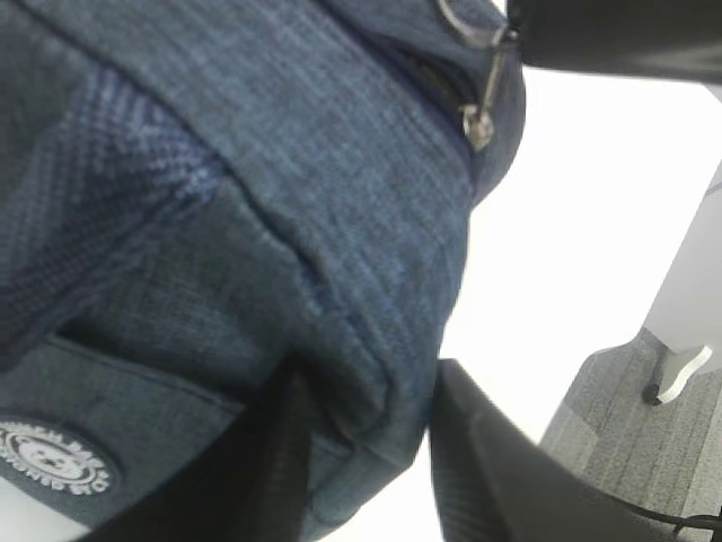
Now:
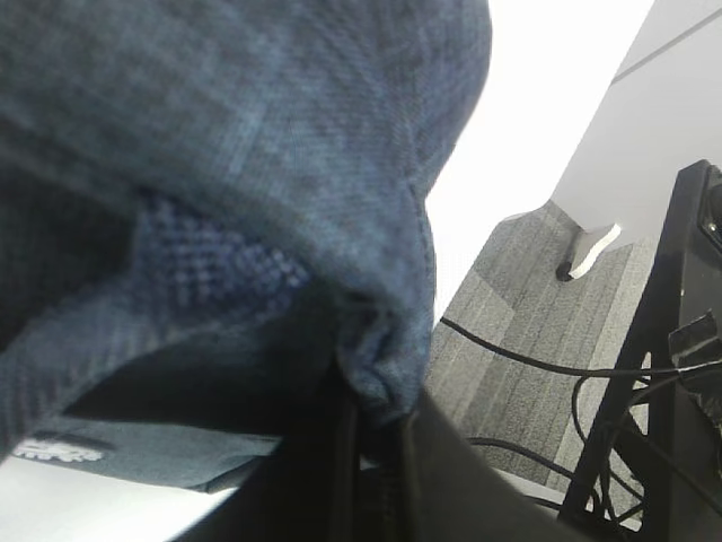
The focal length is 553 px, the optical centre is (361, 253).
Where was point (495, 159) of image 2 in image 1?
[580, 292]
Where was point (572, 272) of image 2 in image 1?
[661, 396]
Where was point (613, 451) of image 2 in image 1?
out of view
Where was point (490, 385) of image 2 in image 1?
hidden
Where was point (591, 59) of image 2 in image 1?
[672, 192]
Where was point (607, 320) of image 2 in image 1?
[703, 451]
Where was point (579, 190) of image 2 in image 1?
[663, 308]
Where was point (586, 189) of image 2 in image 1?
[670, 307]
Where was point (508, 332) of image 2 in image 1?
[592, 459]
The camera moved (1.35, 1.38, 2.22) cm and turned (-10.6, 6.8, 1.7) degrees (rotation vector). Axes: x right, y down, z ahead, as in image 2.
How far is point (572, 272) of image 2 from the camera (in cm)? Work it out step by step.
Match in image 1: (661, 396)
Lens distortion: small
Corrected for the turn = (661, 396) rotated by (10.6, -6.8, -1.7) degrees = (576, 279)
Shift in y = 279 − 272 = 7 px, too small to triangulate
Depth by eye ≈ 152.9 cm
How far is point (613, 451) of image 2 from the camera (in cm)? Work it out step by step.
Match in image 1: out of view, so can't triangulate
Depth by eye ≈ 44.9 cm
